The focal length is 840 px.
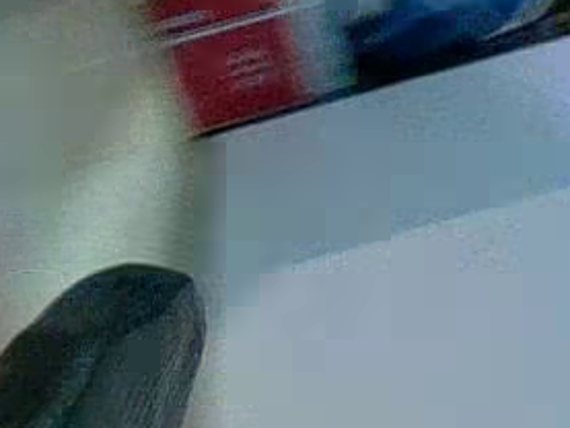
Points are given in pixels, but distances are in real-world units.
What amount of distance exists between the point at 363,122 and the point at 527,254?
364mm

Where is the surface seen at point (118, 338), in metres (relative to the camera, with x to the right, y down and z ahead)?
(-0.015, 0.011, 0.080)

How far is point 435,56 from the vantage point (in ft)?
3.103

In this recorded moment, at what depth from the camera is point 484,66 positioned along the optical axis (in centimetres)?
82.8

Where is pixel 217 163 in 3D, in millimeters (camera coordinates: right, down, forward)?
(-60, -47, 798)

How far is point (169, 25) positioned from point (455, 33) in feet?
1.021

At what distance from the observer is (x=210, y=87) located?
2.958 feet

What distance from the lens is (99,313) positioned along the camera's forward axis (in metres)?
0.084

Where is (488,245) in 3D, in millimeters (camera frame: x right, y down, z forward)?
(115, 18, 462)

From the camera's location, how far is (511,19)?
37.02 inches

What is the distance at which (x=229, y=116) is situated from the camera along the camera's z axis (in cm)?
90.7

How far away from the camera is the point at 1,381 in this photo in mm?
75

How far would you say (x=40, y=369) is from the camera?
7.5cm

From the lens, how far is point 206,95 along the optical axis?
903 mm
